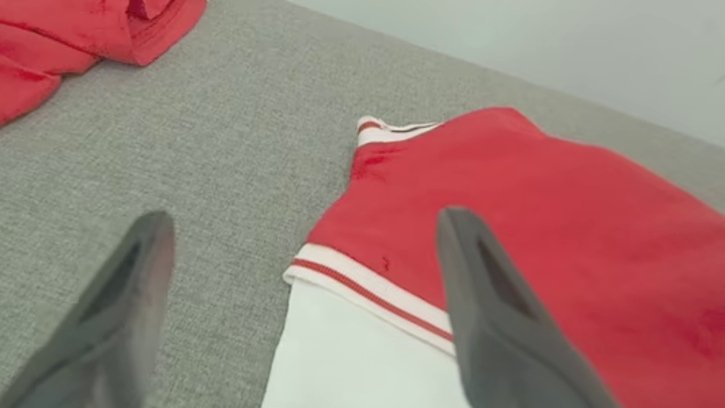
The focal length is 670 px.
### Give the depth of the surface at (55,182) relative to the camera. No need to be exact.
~245 mm

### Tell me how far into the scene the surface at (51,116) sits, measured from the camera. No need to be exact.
~276 mm

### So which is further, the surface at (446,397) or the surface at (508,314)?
the surface at (446,397)

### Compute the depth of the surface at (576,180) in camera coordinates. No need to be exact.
~278 mm

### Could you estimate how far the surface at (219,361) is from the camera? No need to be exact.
~207 mm

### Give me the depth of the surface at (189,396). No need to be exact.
~196 mm

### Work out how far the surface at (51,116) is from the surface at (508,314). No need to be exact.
~249 mm

